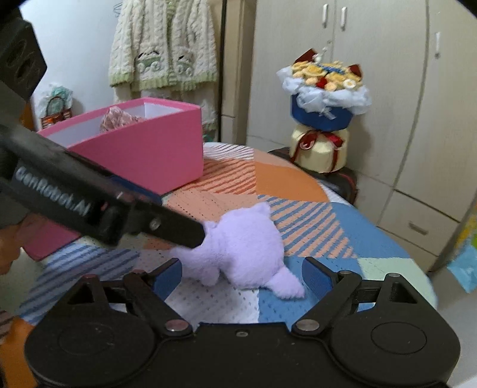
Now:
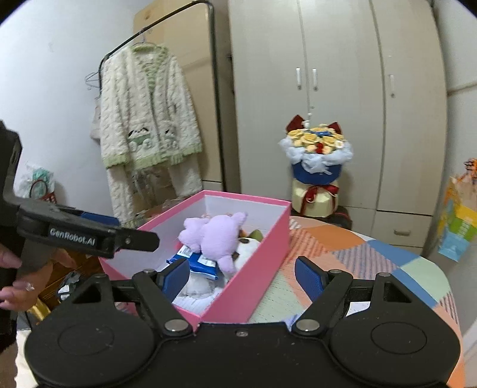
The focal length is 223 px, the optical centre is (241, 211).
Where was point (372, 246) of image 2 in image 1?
[335, 211]
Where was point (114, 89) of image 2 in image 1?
[130, 14]
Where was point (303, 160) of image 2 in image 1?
[299, 93]
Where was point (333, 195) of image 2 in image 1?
[336, 149]
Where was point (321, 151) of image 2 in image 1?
[323, 87]
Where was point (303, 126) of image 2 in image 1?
[314, 60]
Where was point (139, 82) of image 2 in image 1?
[156, 9]
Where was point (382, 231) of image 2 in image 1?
[394, 218]
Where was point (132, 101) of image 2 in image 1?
[146, 26]
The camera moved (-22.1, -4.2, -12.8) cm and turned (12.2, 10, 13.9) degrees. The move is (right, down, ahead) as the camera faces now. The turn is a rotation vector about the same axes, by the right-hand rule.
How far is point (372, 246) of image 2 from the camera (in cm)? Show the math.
Same point in image 1: (335, 211)
Lens distortion: too large to triangulate
Depth by eye: about 45.5 cm
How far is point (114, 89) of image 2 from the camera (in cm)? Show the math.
Same point in image 1: (130, 14)
Lens distortion: too large to triangulate
Depth by eye: about 77.0 cm
